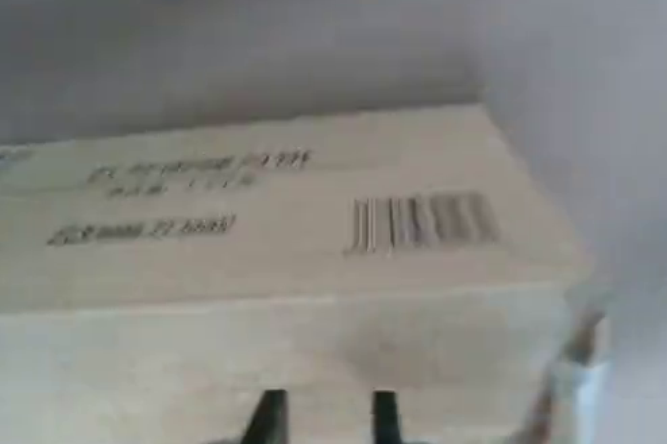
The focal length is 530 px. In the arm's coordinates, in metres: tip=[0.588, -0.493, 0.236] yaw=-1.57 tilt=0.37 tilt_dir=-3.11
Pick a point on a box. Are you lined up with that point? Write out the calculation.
Box: pixel (132, 282)
Spot straight below the gripper: (332, 398)
Gap right in the picture ≈ -0.061 m
Gap up in the picture ≈ 0.034 m
Picture right, in the arm's axes = (cos(yaw), sin(yaw)) = (cos(-1.57), sin(-1.57)) = (0.001, -1.000)
Picture up, in the arm's axes = (-sin(yaw), cos(yaw)) = (1.000, 0.001)
Move = gap right × picture right + gap up × picture up = -0.061 × (0.001, -1.000) + 0.034 × (1.000, 0.001) = (0.034, 0.061) m
Goal = tip + move = (0.588, -0.493) + (0.034, 0.061) = (0.622, -0.432) m
Length of the move = √(0.034² + 0.061²) = 0.070 m
Lined up (within 0.02 m)? 0.070 ≥ 0.02, so no
